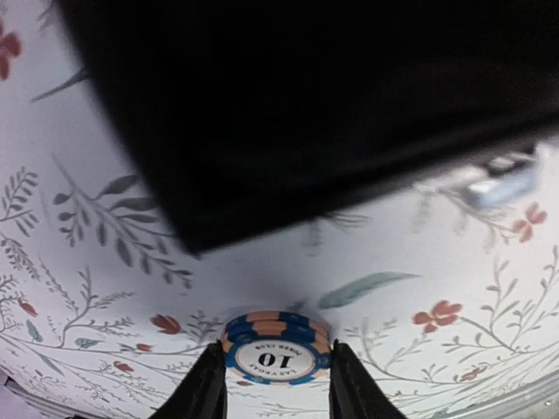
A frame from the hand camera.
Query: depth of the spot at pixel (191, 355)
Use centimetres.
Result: 10.7 centimetres.
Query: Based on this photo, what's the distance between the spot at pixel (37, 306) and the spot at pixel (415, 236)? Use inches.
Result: 6.1 inches.
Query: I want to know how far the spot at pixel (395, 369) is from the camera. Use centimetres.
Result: 11.1 centimetres.
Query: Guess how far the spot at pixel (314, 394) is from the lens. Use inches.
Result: 4.8 inches.
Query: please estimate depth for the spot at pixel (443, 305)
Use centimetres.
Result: 8.9 centimetres.
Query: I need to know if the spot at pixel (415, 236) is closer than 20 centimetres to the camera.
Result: Yes.
